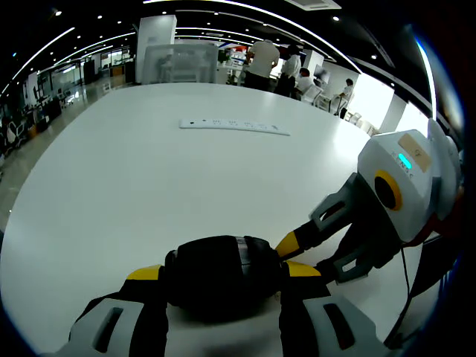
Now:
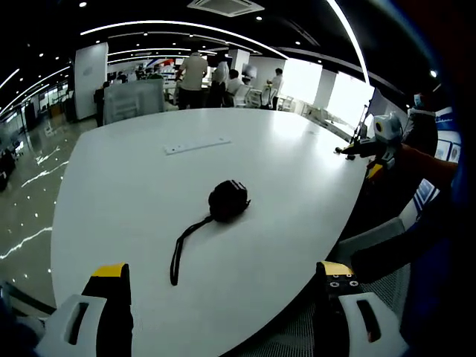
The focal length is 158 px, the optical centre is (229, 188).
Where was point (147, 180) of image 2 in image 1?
[122, 160]
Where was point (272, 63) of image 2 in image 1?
[345, 74]
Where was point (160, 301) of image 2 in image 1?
out of view
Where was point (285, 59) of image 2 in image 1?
[359, 73]
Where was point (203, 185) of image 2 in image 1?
[202, 200]
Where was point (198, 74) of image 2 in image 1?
[268, 61]
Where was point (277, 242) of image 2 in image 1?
out of view
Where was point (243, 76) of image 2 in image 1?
[315, 78]
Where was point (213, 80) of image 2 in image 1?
[283, 72]
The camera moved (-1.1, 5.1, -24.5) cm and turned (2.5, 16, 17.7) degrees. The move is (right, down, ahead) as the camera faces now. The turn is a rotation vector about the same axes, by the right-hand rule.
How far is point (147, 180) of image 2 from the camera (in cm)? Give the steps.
In image 1: (122, 160)
Lens distortion: too large to triangulate
Depth ≈ 41.3 cm
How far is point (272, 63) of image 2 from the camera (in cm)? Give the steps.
In image 1: (345, 74)
Lens distortion: too large to triangulate
Depth ≈ 452.0 cm
